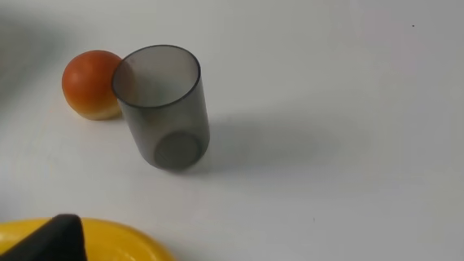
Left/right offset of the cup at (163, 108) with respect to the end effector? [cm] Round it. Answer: left 7 centimeters
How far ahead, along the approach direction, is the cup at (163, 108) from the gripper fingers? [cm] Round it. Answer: 24 centimeters
